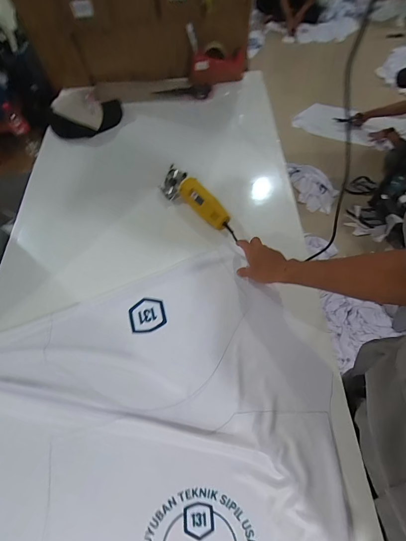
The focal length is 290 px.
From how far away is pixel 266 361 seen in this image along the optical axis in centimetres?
60.9

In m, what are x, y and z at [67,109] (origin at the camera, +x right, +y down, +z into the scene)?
(-0.437, -0.522, 0.951)

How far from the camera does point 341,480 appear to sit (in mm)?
493

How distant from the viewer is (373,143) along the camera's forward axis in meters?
1.95

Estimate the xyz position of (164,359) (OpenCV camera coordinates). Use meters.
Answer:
(-0.081, 0.190, 0.626)

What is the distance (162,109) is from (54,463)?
41.29 inches

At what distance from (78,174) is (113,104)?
12.26 inches

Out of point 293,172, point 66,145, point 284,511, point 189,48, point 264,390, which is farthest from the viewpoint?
point 293,172

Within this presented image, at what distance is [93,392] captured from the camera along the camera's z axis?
1.926 ft

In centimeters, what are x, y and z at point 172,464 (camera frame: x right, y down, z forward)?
(-5.3, 34.4, 52.0)

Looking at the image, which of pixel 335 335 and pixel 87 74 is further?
pixel 335 335

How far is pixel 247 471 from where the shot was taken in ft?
1.67

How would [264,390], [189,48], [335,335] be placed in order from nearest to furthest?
1. [264,390]
2. [189,48]
3. [335,335]

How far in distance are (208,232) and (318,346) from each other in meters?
0.38

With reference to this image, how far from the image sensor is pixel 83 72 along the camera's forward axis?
1.12m

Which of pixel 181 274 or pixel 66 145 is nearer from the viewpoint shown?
pixel 181 274

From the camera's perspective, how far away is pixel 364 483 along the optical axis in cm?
50.0

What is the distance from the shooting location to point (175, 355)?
24.93 inches

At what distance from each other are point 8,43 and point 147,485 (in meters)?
1.58

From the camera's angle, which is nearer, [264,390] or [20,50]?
[264,390]

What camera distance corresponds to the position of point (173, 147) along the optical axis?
3.494ft

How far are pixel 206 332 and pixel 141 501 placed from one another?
0.32 m

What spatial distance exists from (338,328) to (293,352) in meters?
0.90
